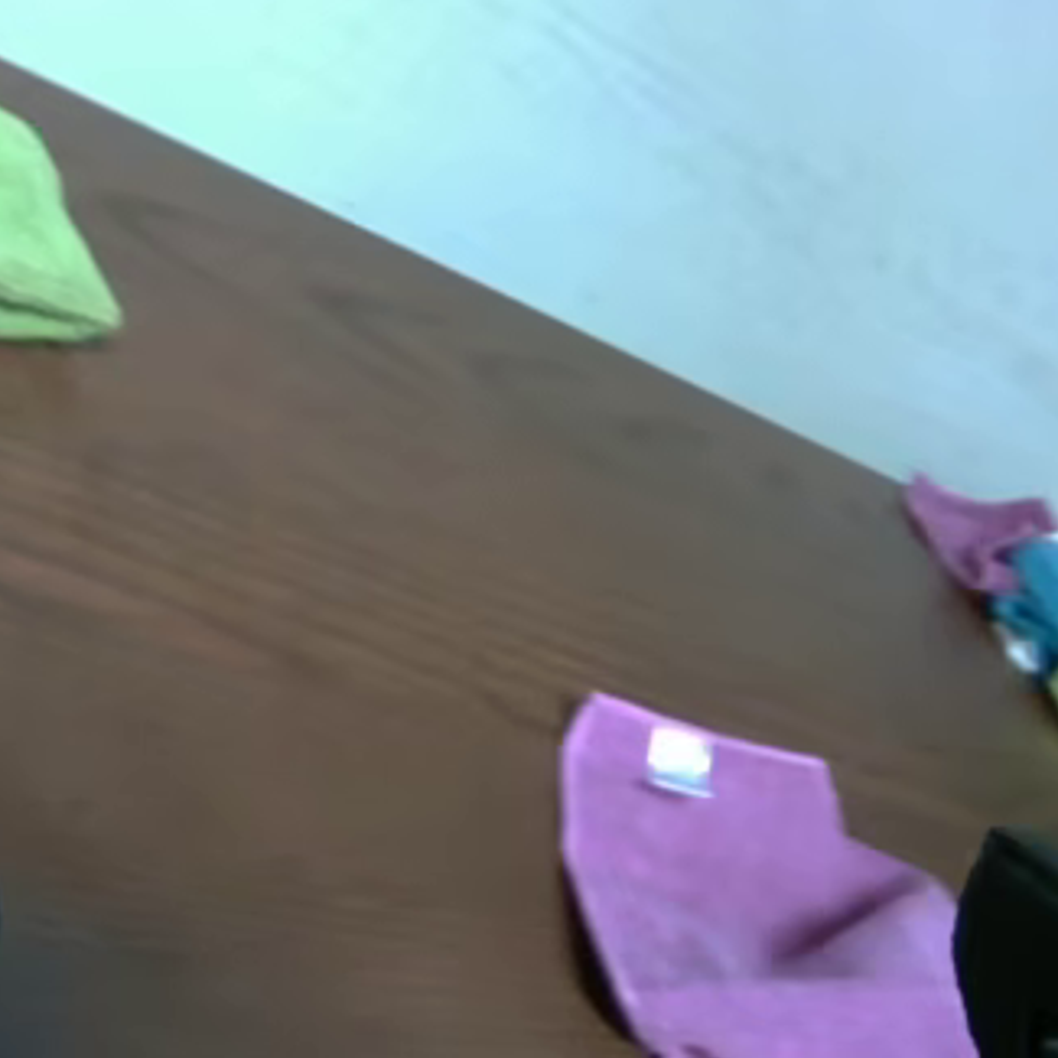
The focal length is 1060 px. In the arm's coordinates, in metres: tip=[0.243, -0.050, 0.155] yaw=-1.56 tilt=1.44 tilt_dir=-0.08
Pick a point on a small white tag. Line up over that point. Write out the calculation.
Small white tag: pixel (678, 753)
Where the gripper would land: below the picture
Gap right in the picture ~ 0.185 m
Gap up in the picture ~ 0.209 m
Picture right, in the arm's axes = (cos(yaw), sin(yaw)) = (cos(-1.56), sin(-1.56)) = (0.011, -1.000)
Picture up, in the arm's axes = (-sin(yaw), cos(yaw)) = (1.000, 0.011)
Move = gap right * picture right + gap up * picture up = 0.185 * (0.011, -1.000) + 0.209 * (1.000, 0.011) = (0.211, -0.183) m
Goal = tip + move = (0.243, -0.050) + (0.211, -0.183) = (0.454, -0.233) m
Length of the move = sqrt(0.211**2 + (-0.183)**2) = 0.279 m
Lined up before moving (within 0.02 m)? 0.279 >= 0.02, so no
